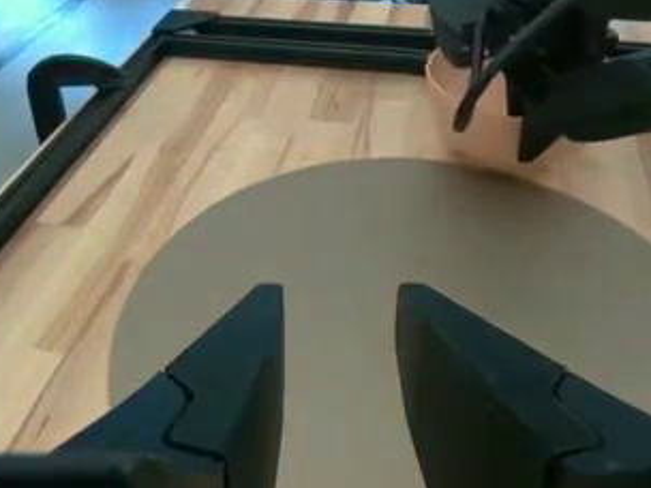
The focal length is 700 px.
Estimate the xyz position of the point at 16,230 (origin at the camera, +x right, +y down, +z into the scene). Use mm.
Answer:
(-235, -11, 512)

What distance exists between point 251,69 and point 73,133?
206 millimetres

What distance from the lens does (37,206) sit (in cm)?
53.6

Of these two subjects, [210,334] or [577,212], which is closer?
[210,334]

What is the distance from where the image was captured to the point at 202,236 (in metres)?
0.508

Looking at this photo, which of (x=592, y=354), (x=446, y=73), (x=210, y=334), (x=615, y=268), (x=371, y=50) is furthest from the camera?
(x=371, y=50)

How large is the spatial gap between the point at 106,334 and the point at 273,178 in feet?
0.644

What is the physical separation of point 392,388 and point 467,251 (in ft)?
0.444

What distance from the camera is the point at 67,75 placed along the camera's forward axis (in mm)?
638

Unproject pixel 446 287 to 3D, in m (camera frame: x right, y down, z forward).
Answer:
(0.079, 0.028, 0.469)

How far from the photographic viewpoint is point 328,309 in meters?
0.452

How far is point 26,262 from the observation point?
48.5 cm

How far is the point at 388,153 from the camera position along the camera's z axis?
593mm

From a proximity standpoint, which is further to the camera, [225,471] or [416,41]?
[416,41]

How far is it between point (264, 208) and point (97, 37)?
2.383 metres

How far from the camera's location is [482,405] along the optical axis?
74 millimetres

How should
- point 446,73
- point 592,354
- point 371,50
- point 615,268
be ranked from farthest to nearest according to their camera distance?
point 371,50
point 446,73
point 615,268
point 592,354

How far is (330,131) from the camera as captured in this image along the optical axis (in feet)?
2.038

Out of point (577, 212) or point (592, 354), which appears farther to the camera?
point (577, 212)

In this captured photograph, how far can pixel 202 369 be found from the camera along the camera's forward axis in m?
0.075

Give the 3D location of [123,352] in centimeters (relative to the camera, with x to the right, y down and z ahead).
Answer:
(-12.5, 6.6, 42.3)

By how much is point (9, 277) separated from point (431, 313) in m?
0.445

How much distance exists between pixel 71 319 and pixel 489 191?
325 mm
